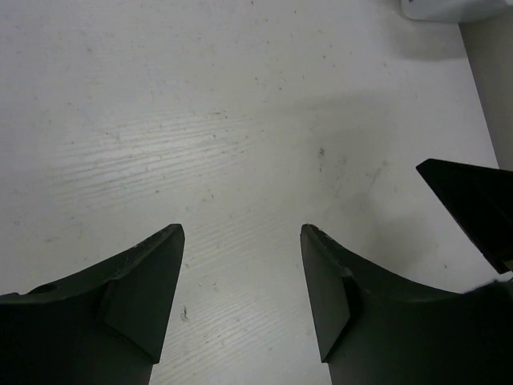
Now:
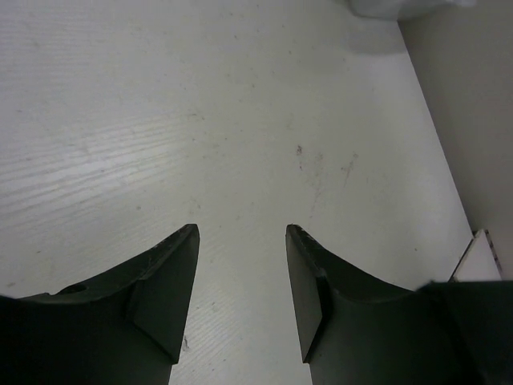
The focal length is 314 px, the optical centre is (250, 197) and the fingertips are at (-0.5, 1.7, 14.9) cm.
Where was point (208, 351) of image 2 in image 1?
[204, 325]
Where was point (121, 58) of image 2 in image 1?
[158, 61]
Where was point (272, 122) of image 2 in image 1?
[296, 124]
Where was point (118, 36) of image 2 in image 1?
[157, 42]
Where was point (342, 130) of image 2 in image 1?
[373, 136]
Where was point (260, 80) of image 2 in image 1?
[288, 83]
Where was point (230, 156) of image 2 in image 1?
[248, 153]
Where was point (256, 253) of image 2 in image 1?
[264, 245]
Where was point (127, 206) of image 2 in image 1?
[148, 188]
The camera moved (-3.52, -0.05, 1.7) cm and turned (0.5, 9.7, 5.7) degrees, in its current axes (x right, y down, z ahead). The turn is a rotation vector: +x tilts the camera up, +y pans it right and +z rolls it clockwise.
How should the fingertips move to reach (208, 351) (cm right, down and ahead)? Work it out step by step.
Match in image 1: (204, 325)
Lens distortion: small
Corrected for the turn = (204, 325) rotated by (-0.5, -9.7, -5.7) degrees = (161, 340)
Parallax in x = 161 - 208 = -47 px
Pixels from centre = 161 - 250 = -89 px
Depth = (focal length · move right - pixels from centre · move ahead) / parallax = (314 · (-3.52) - (-89) · 1.7) / (-47) = (-1105.28 - (-151.3)) / (-47) = -953.98 / (-47) = 20.3 cm
Right of the camera ≈ -2.8 cm
Down from the camera ≈ 10.2 cm
Offset = (right, down, depth) - fingertips = (-2.8, 10.2, 20.3) - (-0.5, 1.7, 14.9) = (-2.3, 8.5, 5.4) cm
Would the fingertips close on that exact spot? no
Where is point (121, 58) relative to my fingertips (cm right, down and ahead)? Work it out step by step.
Match in image 1: (158, 61)
Lens distortion: small
Corrected for the turn = (158, 61) rotated by (-0.5, -9.7, -5.7) degrees = (83, 68)
Parallax in x = 83 - 121 = -38 px
Pixels from centre = 83 - 250 = -167 px
Depth = (focal length · move right - pixels from centre · move ahead) / parallax = (314 · (-3.52) - (-167) · 1.7) / (-38) = (-1105.28 - (-283.9)) / (-38) = -821.38 / (-38) = 21.6 cm
Right of the camera = (x - centre x) · depth / focal length = (121 - 250) · 21.6 / 314 = -8.9 cm
Down from the camera = (y - centre y) · depth / focal length = (58 - 197) · 21.6 / 314 = -9.6 cm
Offset = (right, down, depth) - fingertips = (-8.9, -9.6, 21.6) - (-0.5, 1.7, 14.9) = (-8.4, -11.3, 6.7) cm
Would the fingertips close on that exact spot? no
